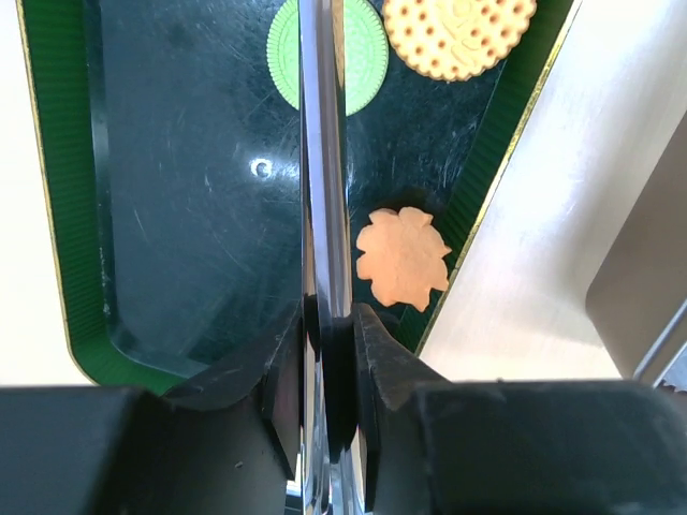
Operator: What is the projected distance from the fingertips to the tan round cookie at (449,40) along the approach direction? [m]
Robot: Around 0.059 m to go.
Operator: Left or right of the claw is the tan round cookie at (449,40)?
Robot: Right, I think.
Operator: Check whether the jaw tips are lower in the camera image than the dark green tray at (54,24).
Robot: Yes.
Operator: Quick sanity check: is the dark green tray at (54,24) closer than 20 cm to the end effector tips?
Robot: Yes
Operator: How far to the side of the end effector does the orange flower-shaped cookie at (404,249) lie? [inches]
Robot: Roughly 1.2 in to the right.
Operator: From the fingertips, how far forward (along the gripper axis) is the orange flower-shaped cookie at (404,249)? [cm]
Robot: 3.0 cm or so.
